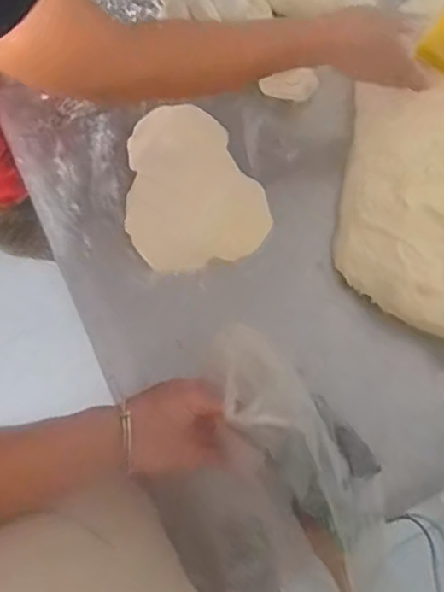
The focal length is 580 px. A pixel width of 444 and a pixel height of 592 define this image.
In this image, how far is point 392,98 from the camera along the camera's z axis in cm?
62.0

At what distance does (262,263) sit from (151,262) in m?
0.131

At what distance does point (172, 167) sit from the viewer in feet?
2.276

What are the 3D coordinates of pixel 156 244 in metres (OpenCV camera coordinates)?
(-0.078, -0.062, 0.691)

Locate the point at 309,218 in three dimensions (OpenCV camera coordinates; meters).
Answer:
(0.104, -0.093, 0.684)

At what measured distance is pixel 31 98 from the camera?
0.717 metres

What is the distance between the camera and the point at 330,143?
716mm

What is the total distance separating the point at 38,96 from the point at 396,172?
45.0cm

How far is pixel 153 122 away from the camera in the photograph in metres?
0.697

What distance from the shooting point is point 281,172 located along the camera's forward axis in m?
0.710

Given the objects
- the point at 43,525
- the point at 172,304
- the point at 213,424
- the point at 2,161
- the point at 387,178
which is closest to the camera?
the point at 43,525

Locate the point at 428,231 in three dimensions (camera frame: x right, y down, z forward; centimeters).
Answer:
(21.7, -6.8, 60.5)

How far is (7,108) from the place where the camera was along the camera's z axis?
2.373ft

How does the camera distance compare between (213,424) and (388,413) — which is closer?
(213,424)

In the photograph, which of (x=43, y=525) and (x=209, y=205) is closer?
(x=43, y=525)

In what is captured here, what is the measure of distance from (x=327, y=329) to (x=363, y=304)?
5.2 cm

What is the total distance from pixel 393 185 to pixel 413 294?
0.118m

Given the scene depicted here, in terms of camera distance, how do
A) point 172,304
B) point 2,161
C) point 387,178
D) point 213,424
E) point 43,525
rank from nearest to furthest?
1. point 43,525
2. point 213,424
3. point 387,178
4. point 172,304
5. point 2,161

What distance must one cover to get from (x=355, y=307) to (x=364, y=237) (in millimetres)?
96

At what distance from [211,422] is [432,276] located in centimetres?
27.8

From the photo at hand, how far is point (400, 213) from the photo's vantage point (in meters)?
0.612

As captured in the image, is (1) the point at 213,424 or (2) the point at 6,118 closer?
(1) the point at 213,424

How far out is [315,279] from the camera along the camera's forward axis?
0.684m
